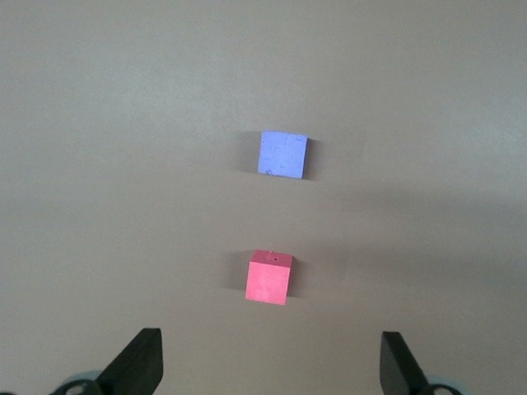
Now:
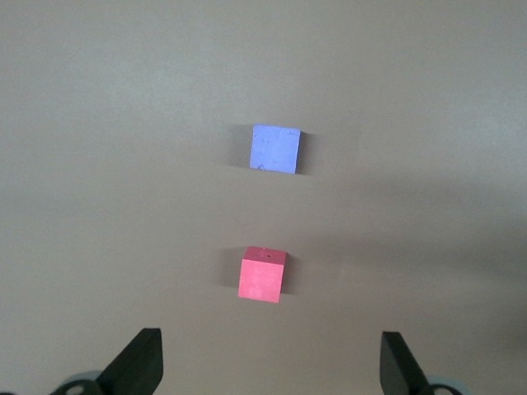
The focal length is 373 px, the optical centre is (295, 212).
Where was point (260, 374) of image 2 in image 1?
[266, 377]
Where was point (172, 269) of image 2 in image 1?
[181, 272]
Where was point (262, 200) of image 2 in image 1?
[269, 205]
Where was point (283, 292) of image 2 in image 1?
[289, 295]
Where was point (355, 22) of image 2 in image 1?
[360, 33]
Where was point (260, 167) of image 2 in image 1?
[267, 172]
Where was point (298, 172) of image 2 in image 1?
[305, 177]
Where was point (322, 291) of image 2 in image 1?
[327, 295]
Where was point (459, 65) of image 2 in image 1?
[461, 74]
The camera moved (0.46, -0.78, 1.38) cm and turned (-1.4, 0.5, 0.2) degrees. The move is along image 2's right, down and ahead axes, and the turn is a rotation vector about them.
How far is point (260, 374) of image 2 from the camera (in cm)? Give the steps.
Match in image 1: (266, 377)
Lens distortion: small
Corrected for the turn = (266, 377) rotated by (1.4, -0.5, -0.2) degrees = (264, 366)
Shift in y = 366 − 374 = -8 px, too small to triangulate
Depth ≈ 62.7 cm
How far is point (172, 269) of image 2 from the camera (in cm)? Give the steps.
Match in image 1: (181, 272)
Lens distortion: small
Corrected for the turn = (181, 272) rotated by (1.4, -0.5, -0.2) degrees = (178, 263)
Shift in x = 178 − 172 = 6 px, too small to triangulate
Depth ≈ 59.1 cm
